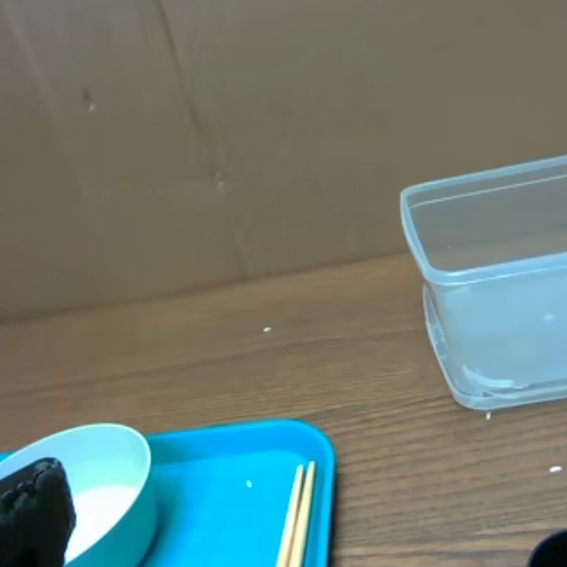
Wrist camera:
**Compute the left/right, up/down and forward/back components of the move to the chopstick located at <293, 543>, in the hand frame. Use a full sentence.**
To touch the chopstick located at <293, 543>, the robot must shift its gripper 2.4 centimeters to the left, 18.1 centimeters down and 14.5 centimeters forward.

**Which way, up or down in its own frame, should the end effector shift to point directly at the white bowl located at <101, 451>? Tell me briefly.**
It's down in the gripper's frame.

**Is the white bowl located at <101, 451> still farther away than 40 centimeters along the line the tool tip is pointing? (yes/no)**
no

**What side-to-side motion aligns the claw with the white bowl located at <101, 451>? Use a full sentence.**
For the fingers to line up with the white bowl located at <101, 451>, the hand should shift 15.4 centimeters to the left.

